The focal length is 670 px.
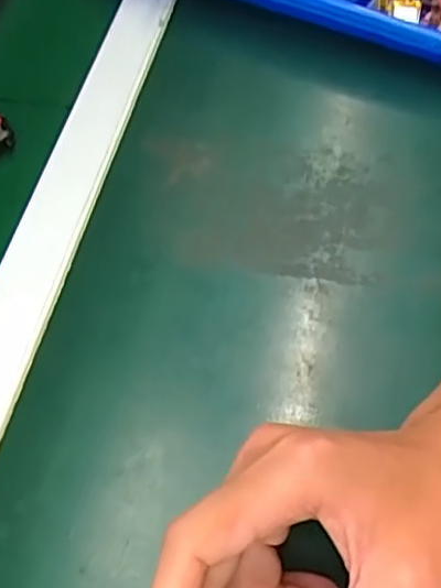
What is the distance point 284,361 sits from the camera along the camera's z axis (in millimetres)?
346

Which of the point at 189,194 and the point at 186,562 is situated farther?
the point at 189,194

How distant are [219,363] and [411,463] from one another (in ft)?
0.422

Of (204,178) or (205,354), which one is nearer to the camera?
(205,354)

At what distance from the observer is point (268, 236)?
39.2 cm

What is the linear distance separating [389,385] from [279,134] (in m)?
0.183

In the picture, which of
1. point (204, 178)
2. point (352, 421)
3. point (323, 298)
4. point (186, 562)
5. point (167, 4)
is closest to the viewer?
point (186, 562)

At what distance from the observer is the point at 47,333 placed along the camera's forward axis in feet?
1.184

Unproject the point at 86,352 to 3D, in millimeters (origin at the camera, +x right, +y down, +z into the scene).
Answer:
(-71, 31, 350)

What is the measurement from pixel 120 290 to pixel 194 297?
0.042 meters

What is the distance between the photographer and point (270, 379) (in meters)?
0.342

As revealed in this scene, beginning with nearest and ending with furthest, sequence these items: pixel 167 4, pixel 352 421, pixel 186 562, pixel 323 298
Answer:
pixel 186 562 < pixel 352 421 < pixel 323 298 < pixel 167 4

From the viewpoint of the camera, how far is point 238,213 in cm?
39.3

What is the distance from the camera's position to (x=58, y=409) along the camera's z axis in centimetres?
33.5

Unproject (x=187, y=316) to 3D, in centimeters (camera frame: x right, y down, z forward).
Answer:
(-1.8, 1.2, 35.8)

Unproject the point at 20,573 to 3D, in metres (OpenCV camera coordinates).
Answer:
(-0.088, 0.123, 0.287)

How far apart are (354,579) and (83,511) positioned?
137 millimetres

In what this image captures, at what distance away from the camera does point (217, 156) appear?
410 mm

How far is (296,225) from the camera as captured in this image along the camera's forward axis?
0.397m

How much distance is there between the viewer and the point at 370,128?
1.458 feet

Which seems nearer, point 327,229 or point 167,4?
point 327,229

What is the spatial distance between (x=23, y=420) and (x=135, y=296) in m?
0.088

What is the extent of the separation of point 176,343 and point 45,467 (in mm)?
90
